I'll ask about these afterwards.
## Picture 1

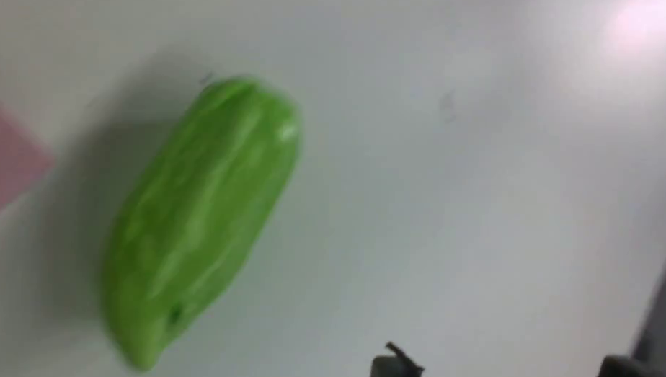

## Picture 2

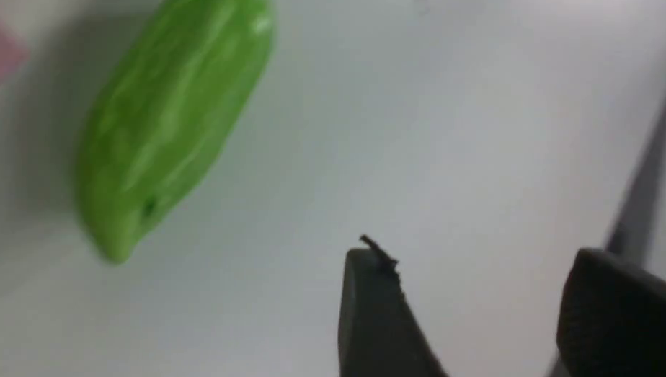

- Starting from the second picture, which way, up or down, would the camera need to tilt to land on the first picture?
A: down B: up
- B
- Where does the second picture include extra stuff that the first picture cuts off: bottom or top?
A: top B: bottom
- B
